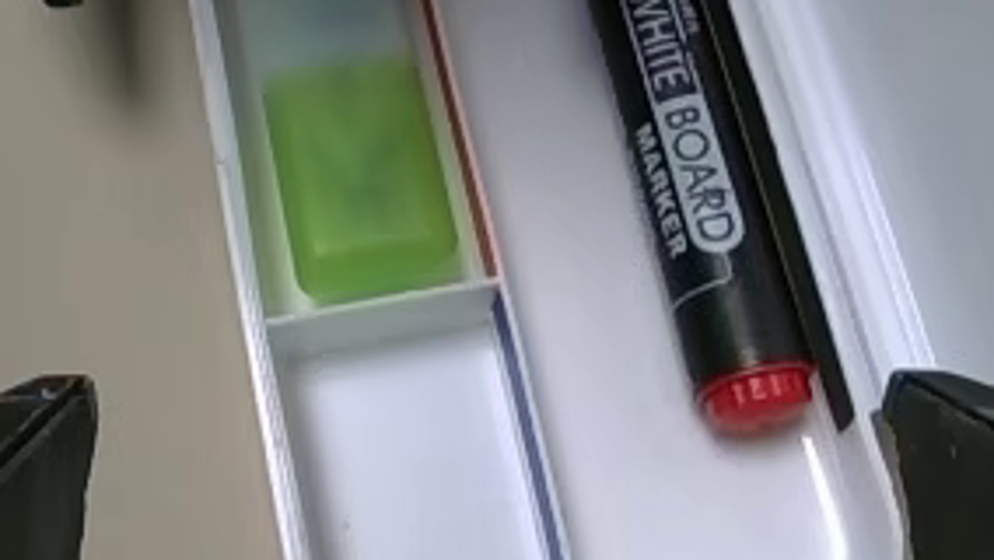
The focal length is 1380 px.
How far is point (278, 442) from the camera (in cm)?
20.5
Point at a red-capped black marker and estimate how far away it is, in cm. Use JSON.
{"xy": [743, 344], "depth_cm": 20.1}
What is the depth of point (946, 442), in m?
0.110
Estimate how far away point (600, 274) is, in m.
0.215
